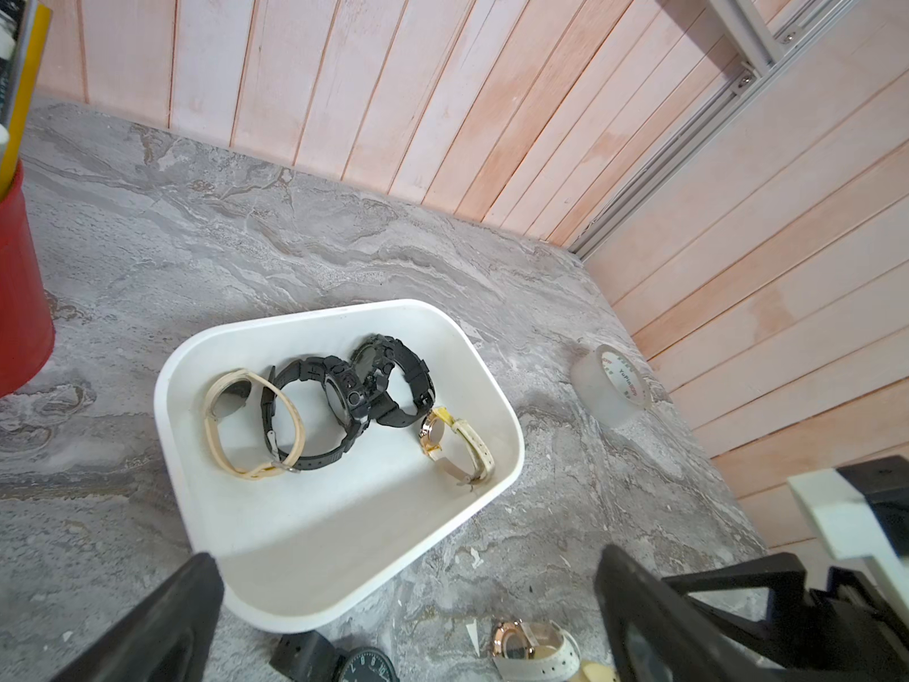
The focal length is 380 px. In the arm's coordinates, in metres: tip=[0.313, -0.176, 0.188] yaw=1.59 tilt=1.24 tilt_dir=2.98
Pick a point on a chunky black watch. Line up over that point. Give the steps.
Chunky black watch: at (305, 659)
Going straight down, the gripper lands at: (291, 629)
Offset right in the image ≈ 0.017 m
Offset up in the image ≈ -0.006 m
Image right, in the arm's axes = (cos(yaw), sin(yaw)) = (cos(1.59), sin(1.59)) = (-0.019, 1.000)
Image up, in the arm's axes = (-sin(yaw), cos(yaw)) = (-1.000, -0.019)
Move = offset right · image right + offset up · image up = 0.017 · (-0.019, 1.000) + (-0.006) · (-1.000, -0.019) = (0.006, 0.017) m
New position = tip + move = (0.313, -0.176) + (0.006, 0.017) = (0.319, -0.159) m
Length of the move = √(0.006² + 0.017²) = 0.018 m
Lined up to begin with (within 0.02 m)? 0.018 < 0.02, so yes
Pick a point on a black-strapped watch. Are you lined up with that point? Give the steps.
Black-strapped watch: at (381, 351)
Going straight down, the gripper lands at: (291, 629)
Offset right in the image ≈ 0.037 m
Offset up in the image ≈ 0.171 m
Image right, in the arm's axes = (cos(yaw), sin(yaw)) = (cos(1.59), sin(1.59)) = (-0.019, 1.000)
Image up, in the arm's axes = (-sin(yaw), cos(yaw)) = (-1.000, -0.019)
Move = offset right · image right + offset up · image up = 0.037 · (-0.019, 1.000) + 0.171 · (-1.000, -0.019) = (-0.172, 0.034) m
New position = tip + move = (0.313, -0.176) + (-0.172, 0.034) = (0.141, -0.142) m
Length of the move = √((-0.172)² + 0.034²) = 0.175 m
Lined up (within 0.02 m)? 0.175 ≥ 0.02, so no
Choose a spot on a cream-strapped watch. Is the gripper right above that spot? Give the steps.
Cream-strapped watch: at (438, 418)
Going straight down, the gripper lands at: (291, 629)
Offset right in the image ≈ 0.103 m
Offset up in the image ≈ 0.149 m
Image right, in the arm's axes = (cos(yaw), sin(yaw)) = (cos(1.59), sin(1.59)) = (-0.019, 1.000)
Image up, in the arm's axes = (-sin(yaw), cos(yaw)) = (-1.000, -0.019)
Move = offset right · image right + offset up · image up = 0.103 · (-0.019, 1.000) + 0.149 · (-1.000, -0.019) = (-0.151, 0.100) m
New position = tip + move = (0.313, -0.176) + (-0.151, 0.100) = (0.162, -0.076) m
Length of the move = √((-0.151)² + 0.100²) = 0.181 m
Lined up (within 0.02 m)? 0.181 ≥ 0.02, so no
